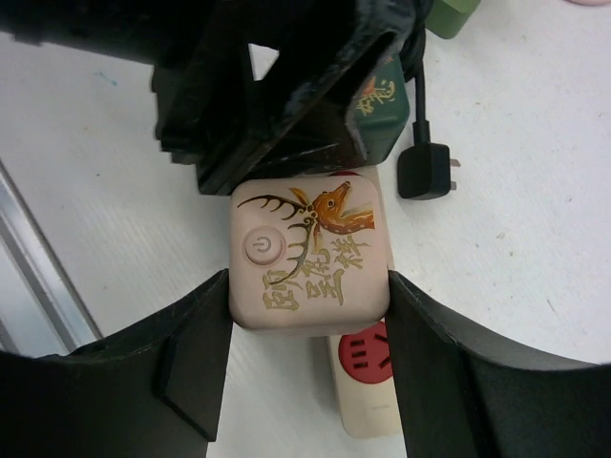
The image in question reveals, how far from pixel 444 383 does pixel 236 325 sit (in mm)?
185

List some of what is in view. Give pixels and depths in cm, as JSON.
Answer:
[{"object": "strip", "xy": [368, 405], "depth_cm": 20.9}, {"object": "beige cube plug", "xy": [310, 258], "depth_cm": 12.8}]

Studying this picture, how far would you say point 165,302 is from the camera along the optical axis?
241mm

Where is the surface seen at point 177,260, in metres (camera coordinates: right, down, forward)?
(-0.089, 0.017, 0.245)

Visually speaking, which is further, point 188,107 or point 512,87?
point 512,87

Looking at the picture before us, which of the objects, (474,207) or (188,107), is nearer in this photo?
(188,107)

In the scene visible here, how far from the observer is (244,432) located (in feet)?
0.784

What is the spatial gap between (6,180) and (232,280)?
20.5cm

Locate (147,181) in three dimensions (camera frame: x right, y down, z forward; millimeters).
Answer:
(-110, -35, 247)

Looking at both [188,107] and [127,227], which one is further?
[127,227]

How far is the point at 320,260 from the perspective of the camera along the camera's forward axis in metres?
0.127

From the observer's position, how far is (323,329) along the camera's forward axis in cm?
13.2

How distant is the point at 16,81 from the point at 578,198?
15.98 inches

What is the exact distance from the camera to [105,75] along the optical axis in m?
0.251

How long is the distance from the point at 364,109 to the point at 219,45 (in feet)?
0.292

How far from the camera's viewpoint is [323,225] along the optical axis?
129mm

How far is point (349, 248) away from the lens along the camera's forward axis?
5.04 inches

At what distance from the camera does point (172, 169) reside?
0.821ft
